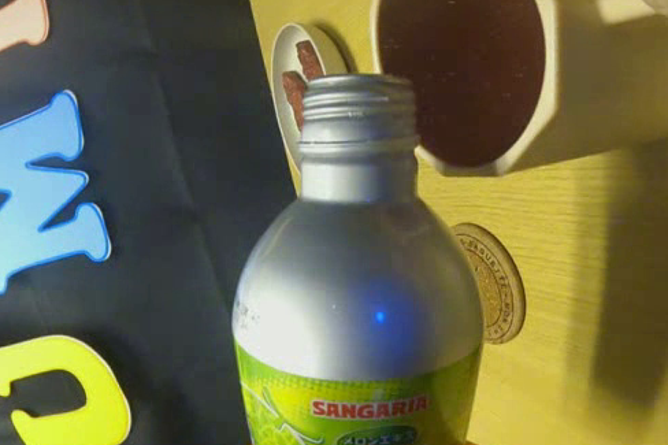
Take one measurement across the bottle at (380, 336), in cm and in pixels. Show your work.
Physical span ≈ 5.6 cm
Edge pixels: (234, 336), (483, 336)
Span in the image = 483 - 234 = 249 px
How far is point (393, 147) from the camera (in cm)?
8.8
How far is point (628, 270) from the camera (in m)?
0.198
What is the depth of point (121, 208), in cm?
67.7
